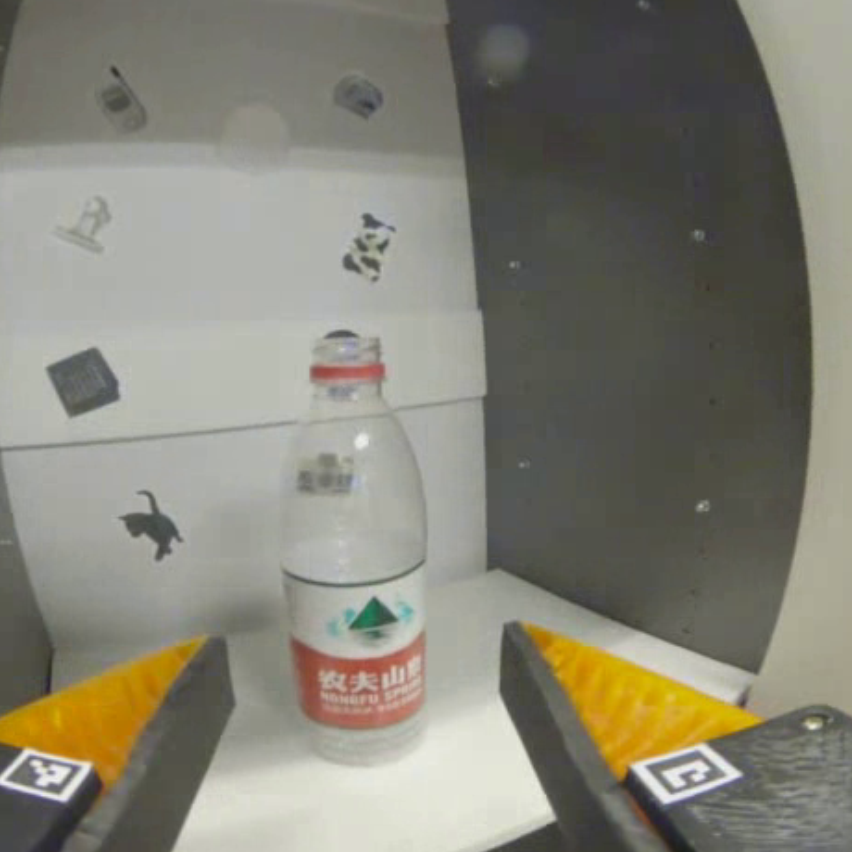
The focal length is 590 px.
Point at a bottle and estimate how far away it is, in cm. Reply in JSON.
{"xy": [356, 495], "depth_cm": 23.0}
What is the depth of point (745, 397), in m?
0.273
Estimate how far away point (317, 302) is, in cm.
42.3
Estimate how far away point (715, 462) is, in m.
0.289
